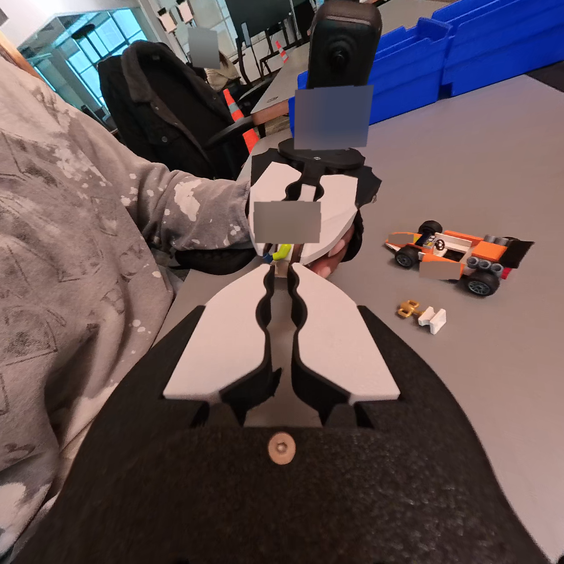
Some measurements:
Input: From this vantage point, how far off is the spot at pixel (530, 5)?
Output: Around 34.1cm
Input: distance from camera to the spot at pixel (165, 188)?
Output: Around 36.1cm
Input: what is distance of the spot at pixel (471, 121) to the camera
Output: Around 37.1cm
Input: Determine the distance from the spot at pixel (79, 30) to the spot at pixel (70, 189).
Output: Around 710.2cm
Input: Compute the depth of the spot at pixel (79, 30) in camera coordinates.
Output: Around 439.2cm
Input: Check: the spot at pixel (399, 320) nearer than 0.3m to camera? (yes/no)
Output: Yes
